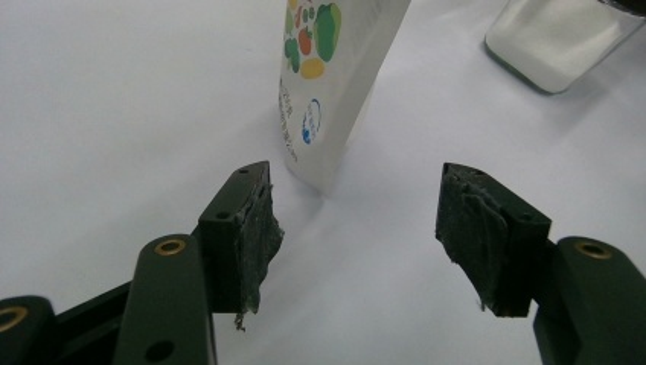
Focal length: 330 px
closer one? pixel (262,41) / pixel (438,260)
pixel (438,260)
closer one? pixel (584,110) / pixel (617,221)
pixel (617,221)
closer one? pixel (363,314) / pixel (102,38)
pixel (363,314)
